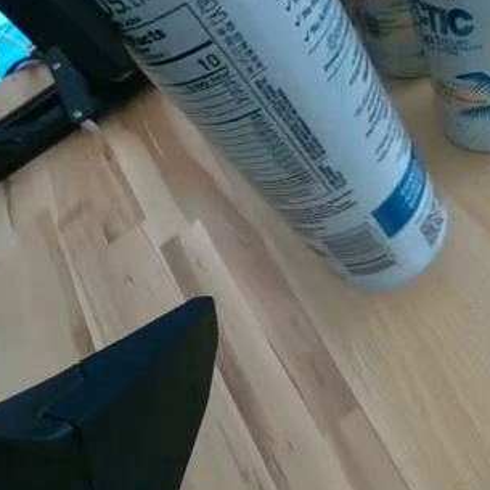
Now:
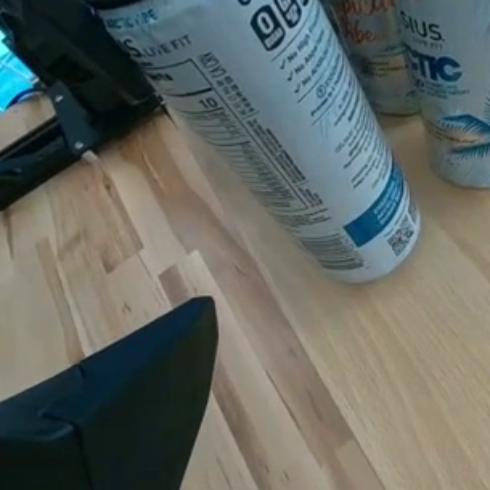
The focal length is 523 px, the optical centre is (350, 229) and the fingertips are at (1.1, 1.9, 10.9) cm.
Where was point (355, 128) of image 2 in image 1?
[370, 90]
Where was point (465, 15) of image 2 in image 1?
out of view
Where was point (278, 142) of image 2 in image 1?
[292, 106]
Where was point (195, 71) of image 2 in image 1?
[191, 19]
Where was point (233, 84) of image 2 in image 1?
[236, 31]
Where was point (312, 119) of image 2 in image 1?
[326, 75]
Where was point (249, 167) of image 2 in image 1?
[261, 147]
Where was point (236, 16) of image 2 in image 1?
out of view
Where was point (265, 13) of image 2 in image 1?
out of view
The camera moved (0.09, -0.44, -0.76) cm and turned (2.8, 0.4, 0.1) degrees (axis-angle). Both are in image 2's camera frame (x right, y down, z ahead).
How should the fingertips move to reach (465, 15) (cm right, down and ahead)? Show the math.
Same point in image 1: out of view, so can't triangulate
Estimated depth ≈ 17.8 cm
Right of the camera = (x - centre x) × depth / focal length = (465 - 350) × 17.8 / 523 = 3.9 cm
Down from the camera = (y - centre y) × depth / focal length = (15 - 229) × 17.8 / 523 = -7.3 cm
Offset = (right, down, depth) - fingertips = (3.9, -7.3, 17.8) - (1.1, 1.9, 10.9) = (2.8, -9.2, 6.9) cm
Between the fingers? no
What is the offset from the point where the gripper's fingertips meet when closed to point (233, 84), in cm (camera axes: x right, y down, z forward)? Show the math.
Same point in image 1: (236, 31)
Lens distortion: small
Corrected for the turn = (236, 31) rotated by (-2.8, -0.4, -0.1) degrees = (234, 60)
Disparity in y = 60 - 84 = -24 px
Pixels from centre = 60 - 229 = -169 px
Depth = (focal length × move down - pixels from centre × move ahead) / disparity = (523 × (-0.44) - (-169) × (-0.76)) / (-24) = (-230.12 - 128.44) / (-24) = -358.56 / (-24) = 14.9 cm
Right of the camera = (x - centre x) × depth / focal length = (233 - 350) × 14.9 / 523 = -3.3 cm
Down from the camera = (y - centre y) × depth / focal length = (84 - 229) × 14.9 / 523 = -4.1 cm
Offset = (right, down, depth) - fingertips = (-3.3, -4.1, 14.9) - (1.1, 1.9, 10.9) = (-4.4, -6.0, 4.0) cm
Between the fingers? no
